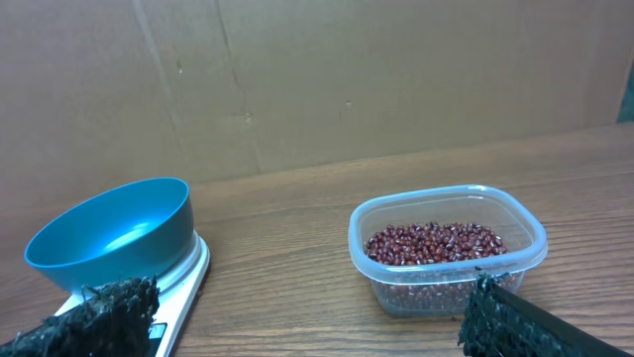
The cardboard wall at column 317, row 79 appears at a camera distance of 57 centimeters.
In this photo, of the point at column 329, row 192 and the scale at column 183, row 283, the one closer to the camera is the scale at column 183, row 283.
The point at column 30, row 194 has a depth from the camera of 70 centimeters.
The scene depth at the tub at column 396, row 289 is 26 centimeters.
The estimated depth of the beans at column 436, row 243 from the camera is 31 centimeters.
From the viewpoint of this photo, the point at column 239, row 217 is 51 centimeters away.
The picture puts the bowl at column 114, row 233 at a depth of 42 centimeters.
